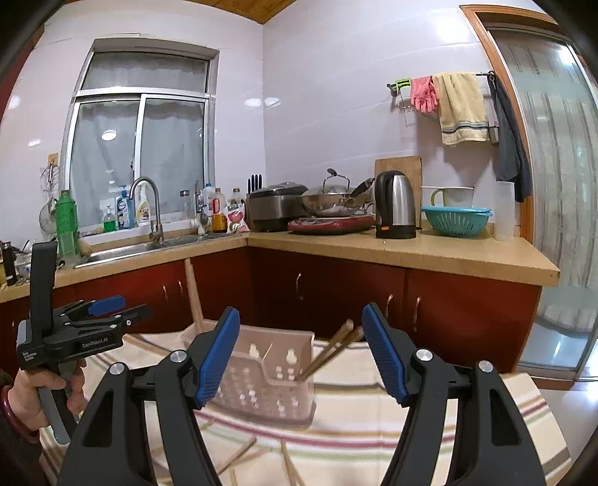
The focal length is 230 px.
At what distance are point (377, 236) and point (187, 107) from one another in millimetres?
1691

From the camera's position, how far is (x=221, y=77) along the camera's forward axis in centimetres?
132.6

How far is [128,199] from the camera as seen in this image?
3.390ft

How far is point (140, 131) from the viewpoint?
1.079m

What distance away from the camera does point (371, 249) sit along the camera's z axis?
59.1cm

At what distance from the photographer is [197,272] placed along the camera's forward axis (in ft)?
2.824

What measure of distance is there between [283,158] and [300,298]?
114.0 cm

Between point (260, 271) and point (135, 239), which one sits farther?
point (135, 239)

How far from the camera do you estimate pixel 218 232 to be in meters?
1.305

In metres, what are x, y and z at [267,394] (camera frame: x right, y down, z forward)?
(-0.042, 0.186, 0.256)

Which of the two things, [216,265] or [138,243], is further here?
[138,243]

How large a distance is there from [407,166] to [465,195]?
359 millimetres

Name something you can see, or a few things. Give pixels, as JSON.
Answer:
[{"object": "pinkish perforated utensil holder", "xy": [268, 370]}]

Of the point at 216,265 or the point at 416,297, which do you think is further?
the point at 216,265

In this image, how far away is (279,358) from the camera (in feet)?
0.995

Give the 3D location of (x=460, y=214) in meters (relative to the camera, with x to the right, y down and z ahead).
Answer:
(0.533, -0.125, 0.622)

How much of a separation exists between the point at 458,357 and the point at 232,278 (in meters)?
0.910

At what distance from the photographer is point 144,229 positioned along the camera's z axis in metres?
1.134
